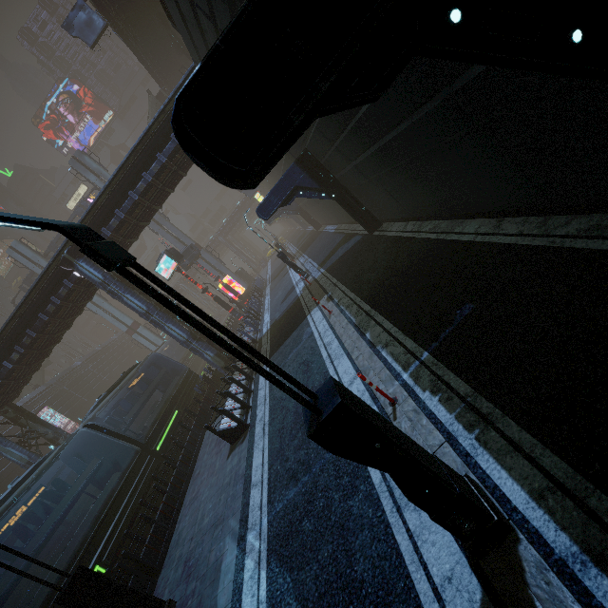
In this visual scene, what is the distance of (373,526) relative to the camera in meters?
4.54

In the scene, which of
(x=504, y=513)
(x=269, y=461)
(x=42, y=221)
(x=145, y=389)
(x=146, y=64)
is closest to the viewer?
(x=42, y=221)

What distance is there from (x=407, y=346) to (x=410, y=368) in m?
0.69

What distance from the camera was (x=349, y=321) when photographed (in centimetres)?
1023

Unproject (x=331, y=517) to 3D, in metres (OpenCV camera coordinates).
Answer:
(0.47, 3.72, 5.30)

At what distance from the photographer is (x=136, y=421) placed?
2361 cm

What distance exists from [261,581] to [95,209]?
19.4m

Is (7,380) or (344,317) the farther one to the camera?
(7,380)

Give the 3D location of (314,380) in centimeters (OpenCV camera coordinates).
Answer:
(34, 235, 933)

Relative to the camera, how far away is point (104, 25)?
2517 centimetres

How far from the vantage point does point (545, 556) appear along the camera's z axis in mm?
2920

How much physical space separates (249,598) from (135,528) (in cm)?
801

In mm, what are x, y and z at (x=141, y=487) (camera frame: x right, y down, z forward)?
(-6628, 7478, 12367)

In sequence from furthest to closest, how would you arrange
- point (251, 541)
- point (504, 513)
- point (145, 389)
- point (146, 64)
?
point (146, 64) > point (145, 389) > point (251, 541) > point (504, 513)

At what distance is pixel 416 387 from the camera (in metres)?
5.75

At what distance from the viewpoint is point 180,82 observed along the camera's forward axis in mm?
15742

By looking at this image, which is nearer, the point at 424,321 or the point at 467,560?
the point at 467,560

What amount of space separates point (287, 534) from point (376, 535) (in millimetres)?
2305

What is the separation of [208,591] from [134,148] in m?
19.1

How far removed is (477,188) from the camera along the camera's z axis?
714cm

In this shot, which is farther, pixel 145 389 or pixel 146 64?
pixel 146 64

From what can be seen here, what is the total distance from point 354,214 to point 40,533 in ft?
53.3

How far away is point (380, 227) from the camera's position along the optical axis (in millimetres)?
14453
